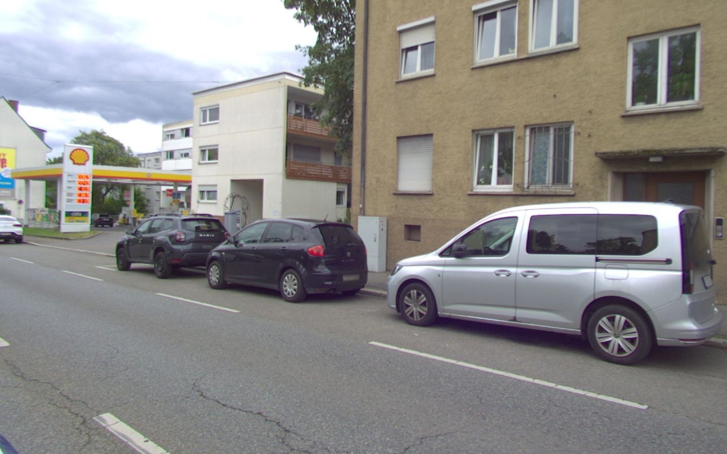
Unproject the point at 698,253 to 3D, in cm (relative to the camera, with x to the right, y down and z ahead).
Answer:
(342, 26, 486)

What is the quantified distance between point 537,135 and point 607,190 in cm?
192

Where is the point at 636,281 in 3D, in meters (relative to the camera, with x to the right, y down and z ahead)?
(2.90, 0.56, 5.10)

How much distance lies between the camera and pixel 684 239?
491 centimetres

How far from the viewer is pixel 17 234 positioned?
28063 millimetres

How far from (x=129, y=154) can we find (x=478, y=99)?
2993 inches

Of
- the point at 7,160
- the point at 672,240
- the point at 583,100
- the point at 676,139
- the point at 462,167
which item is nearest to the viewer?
the point at 672,240

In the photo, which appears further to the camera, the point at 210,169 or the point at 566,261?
the point at 210,169

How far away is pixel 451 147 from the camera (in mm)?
11454

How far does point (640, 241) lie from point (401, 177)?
25.7 ft

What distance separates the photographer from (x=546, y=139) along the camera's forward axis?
10.1 metres

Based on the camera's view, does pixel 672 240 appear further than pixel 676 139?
No

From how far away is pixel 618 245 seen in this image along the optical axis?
5.24 m

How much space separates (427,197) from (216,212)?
2425 centimetres

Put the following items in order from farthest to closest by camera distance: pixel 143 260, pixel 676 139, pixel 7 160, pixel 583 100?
pixel 7 160, pixel 143 260, pixel 583 100, pixel 676 139

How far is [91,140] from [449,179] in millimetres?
74775

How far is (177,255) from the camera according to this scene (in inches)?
485

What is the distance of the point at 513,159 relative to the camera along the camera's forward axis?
10720 millimetres

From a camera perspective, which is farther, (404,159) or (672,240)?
(404,159)

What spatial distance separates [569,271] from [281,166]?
969 inches

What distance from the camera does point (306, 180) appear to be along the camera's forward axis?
98.2ft

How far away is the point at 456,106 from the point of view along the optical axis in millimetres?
11343

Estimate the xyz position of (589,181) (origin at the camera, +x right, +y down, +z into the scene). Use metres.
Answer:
(4.41, -0.86, 9.26)
